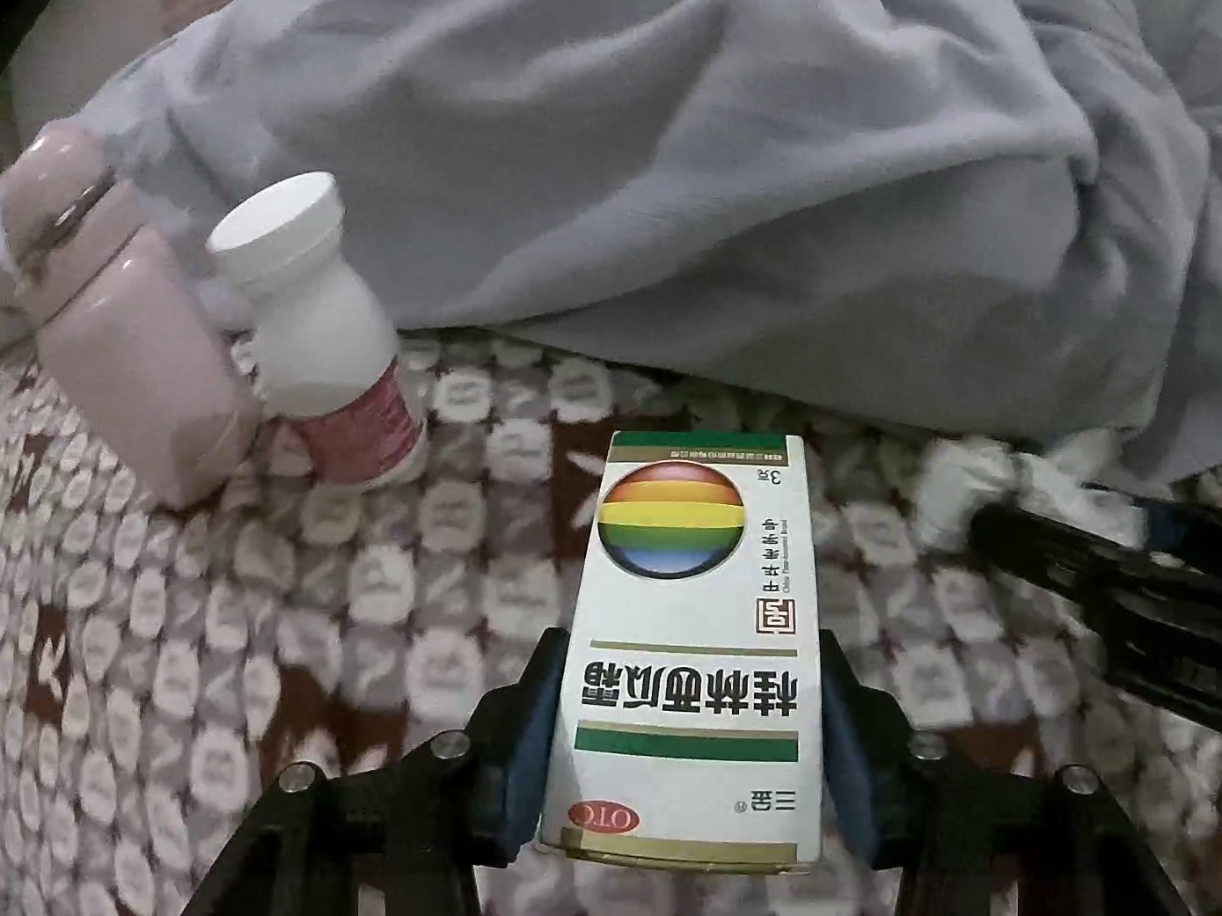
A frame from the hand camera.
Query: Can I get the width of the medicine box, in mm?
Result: The span of the medicine box from edge to edge is 49 mm.
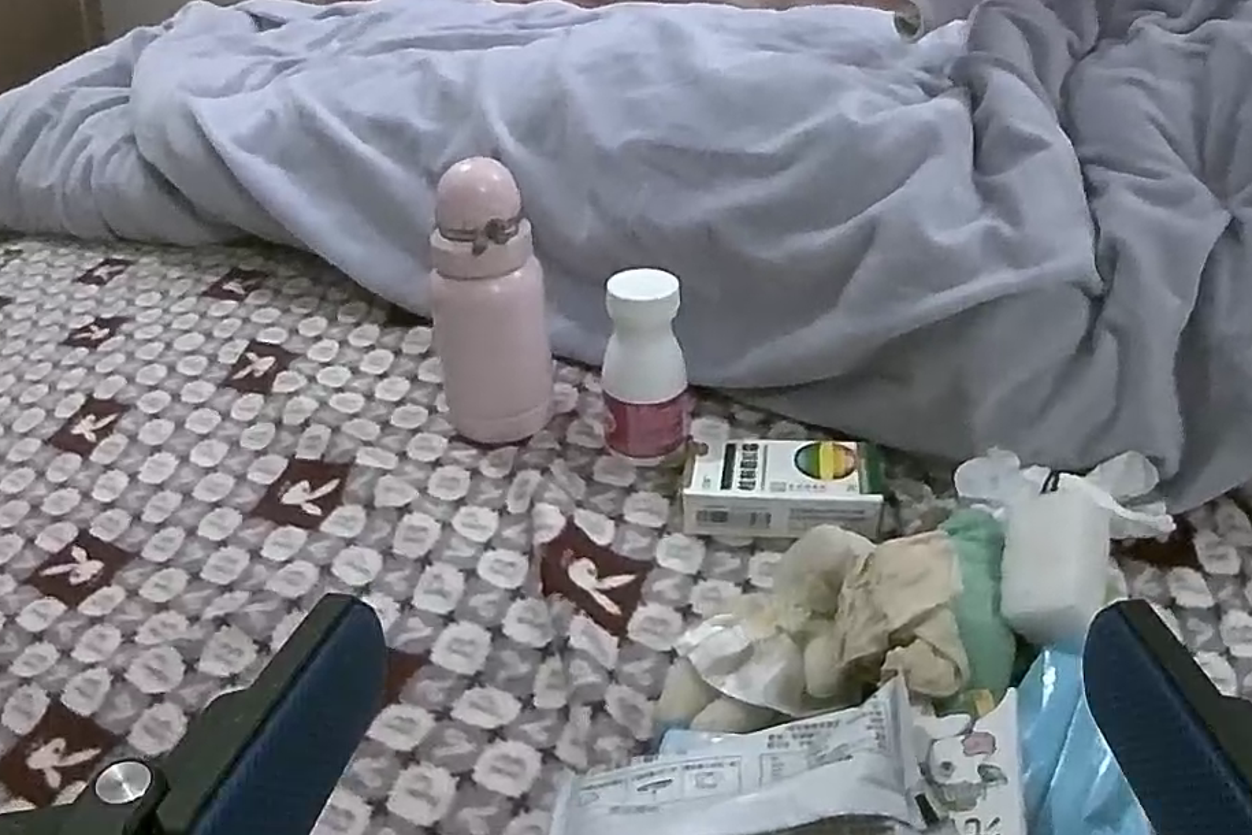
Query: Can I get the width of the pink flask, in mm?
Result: The span of the pink flask from edge to edge is 65 mm.
